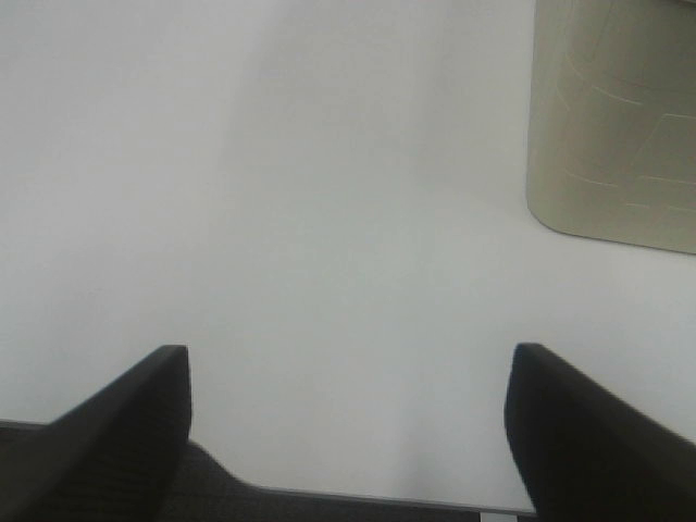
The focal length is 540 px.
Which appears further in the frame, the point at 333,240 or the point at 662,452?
the point at 333,240

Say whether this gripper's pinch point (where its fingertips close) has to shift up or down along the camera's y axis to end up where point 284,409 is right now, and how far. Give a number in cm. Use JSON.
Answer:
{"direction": "down", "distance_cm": 6.8}

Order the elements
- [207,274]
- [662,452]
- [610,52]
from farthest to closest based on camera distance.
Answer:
[207,274]
[610,52]
[662,452]

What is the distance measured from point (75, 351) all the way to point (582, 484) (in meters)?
0.330

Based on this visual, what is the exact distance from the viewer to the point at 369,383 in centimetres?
33.3

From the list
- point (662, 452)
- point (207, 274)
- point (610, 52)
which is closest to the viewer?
point (662, 452)

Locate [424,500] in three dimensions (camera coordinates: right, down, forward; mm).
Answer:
(41, 140, 298)

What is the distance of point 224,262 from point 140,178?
0.344ft

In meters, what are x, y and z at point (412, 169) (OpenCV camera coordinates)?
(0.050, -0.057, 0.425)

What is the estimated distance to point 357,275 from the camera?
1.224 feet

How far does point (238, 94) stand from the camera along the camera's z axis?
470mm

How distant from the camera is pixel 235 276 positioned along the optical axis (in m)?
0.373

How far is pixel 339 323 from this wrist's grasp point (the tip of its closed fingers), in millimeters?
234

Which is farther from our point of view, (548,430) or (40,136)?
(40,136)

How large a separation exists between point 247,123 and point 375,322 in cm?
20.6

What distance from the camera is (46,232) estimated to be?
15.48 inches

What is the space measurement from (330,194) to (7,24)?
1.221 ft

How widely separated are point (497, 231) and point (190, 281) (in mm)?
219

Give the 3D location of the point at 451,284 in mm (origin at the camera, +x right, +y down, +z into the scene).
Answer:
(70, 28, 369)

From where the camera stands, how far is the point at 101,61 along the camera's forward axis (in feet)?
1.616

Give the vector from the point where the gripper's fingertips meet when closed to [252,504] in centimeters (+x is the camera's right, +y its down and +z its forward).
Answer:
(-5.2, 11.0, 17.7)

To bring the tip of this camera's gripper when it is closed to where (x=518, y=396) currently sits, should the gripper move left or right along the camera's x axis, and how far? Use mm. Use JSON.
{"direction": "right", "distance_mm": 35}

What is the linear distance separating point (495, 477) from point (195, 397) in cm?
17.9

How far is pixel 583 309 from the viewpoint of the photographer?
0.359 metres

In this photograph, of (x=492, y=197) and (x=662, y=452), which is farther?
(x=492, y=197)

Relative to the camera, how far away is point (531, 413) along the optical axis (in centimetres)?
10.8

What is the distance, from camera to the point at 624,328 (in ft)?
1.154
